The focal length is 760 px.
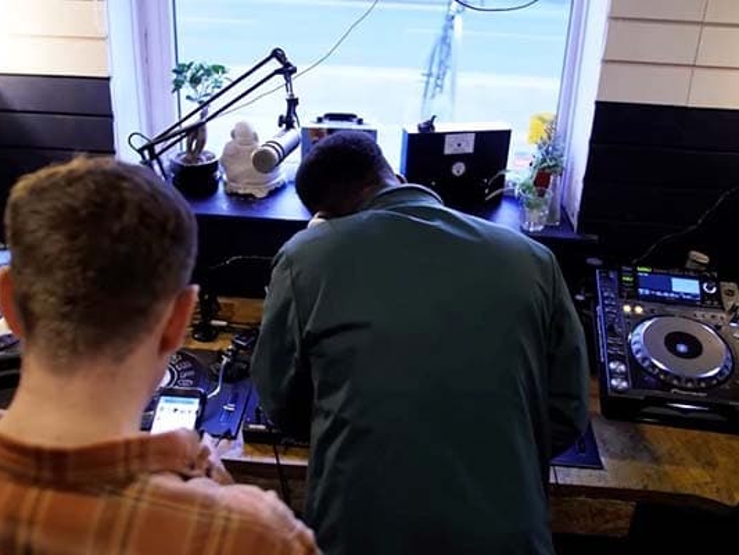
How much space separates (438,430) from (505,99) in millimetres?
1300

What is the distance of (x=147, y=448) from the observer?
0.70 m

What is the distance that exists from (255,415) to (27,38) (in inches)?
42.6

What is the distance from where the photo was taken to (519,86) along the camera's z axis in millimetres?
2178

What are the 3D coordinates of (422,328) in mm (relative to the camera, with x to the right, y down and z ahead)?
(80, 78, 1173)

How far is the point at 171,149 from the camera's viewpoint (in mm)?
2156

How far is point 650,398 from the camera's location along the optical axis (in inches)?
64.7

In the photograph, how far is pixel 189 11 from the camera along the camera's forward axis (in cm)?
212

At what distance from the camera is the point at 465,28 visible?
211cm

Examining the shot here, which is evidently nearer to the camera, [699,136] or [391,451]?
[391,451]

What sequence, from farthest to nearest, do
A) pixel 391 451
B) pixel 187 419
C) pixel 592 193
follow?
pixel 592 193 → pixel 187 419 → pixel 391 451

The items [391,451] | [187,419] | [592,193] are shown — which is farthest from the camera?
[592,193]

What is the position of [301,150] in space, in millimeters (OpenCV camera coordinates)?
(-186, -346, 2059)

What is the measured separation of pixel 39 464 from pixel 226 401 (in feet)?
3.43

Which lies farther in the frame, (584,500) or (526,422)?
(584,500)

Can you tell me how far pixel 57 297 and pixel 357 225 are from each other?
64cm

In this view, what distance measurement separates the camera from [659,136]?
1858 millimetres

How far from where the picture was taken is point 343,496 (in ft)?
4.00

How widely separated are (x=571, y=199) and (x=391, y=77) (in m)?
0.61

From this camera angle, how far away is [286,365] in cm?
133

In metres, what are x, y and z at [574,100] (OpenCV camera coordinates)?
(0.55, -0.48, 2.08)

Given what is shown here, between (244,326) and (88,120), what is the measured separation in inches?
26.4

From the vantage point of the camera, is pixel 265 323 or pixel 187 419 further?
pixel 187 419
